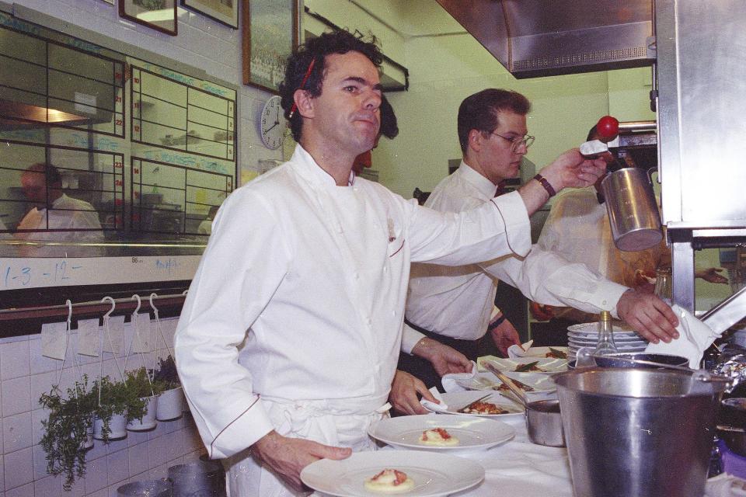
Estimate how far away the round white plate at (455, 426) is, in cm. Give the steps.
Edges: (371, 428), (515, 434)
Actual size ~ 32.3 cm
Apparent size = sqrt((515 - 371)**2 + (434 - 428)**2) = 144 px
Focal length ~ 690 px
Distance = focal length * actual size / apparent size = 690 * 32.3 / 144 = 154.8 cm
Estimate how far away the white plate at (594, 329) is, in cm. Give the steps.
Edges: (567, 329), (630, 329)
Actual size ~ 19.7 cm
Apparent size = 630 - 567 = 63 px
Distance = focal length * actual size / apparent size = 690 * 19.7 / 63 = 215.8 cm
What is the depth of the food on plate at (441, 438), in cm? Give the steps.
Edges: (419, 439), (457, 439)
Actual size ~ 7.9 cm
Apparent size = 457 - 419 = 38 px
Distance = focal length * actual size / apparent size = 690 * 7.9 / 38 = 143.4 cm
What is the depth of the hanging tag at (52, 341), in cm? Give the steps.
Edges: (54, 322), (54, 359)
Actual size ~ 14.5 cm
Apparent size = 359 - 322 = 37 px
Distance = focal length * actual size / apparent size = 690 * 14.5 / 37 = 270.4 cm
